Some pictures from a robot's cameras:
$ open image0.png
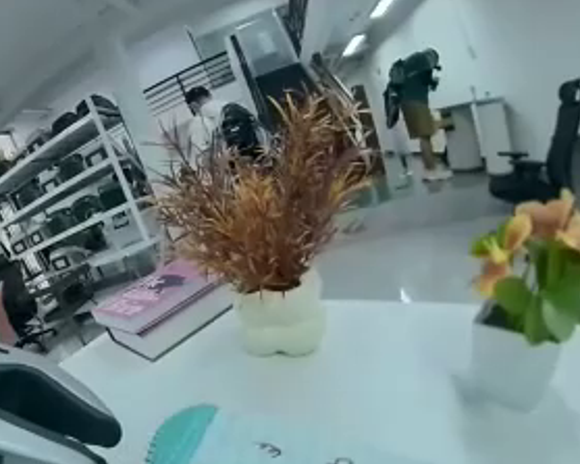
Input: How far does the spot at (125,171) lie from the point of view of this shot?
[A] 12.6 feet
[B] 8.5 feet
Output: [B]
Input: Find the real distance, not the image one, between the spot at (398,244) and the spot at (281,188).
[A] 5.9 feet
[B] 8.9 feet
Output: [B]
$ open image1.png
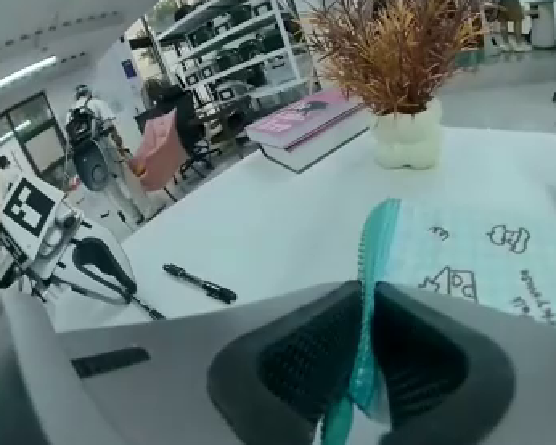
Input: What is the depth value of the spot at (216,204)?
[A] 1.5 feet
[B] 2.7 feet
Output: [A]
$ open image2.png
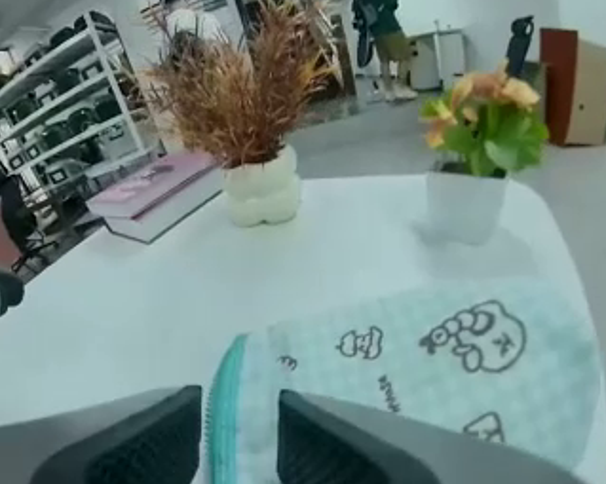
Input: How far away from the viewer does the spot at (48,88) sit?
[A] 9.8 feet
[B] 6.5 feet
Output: [B]
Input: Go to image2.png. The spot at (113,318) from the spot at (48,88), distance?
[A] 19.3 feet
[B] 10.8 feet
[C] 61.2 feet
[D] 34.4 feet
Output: [B]
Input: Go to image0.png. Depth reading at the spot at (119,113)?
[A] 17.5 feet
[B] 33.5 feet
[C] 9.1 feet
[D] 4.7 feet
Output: [C]
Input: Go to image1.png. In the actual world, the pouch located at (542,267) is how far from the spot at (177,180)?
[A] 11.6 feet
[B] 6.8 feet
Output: [A]
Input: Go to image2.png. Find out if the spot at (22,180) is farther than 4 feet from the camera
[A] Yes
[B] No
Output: [A]
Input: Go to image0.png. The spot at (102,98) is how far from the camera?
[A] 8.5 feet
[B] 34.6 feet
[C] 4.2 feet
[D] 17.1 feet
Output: [A]
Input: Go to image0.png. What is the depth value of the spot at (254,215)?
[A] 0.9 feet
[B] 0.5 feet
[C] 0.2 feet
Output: [A]
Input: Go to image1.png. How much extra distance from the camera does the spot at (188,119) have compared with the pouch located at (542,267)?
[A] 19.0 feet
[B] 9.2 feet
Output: [B]
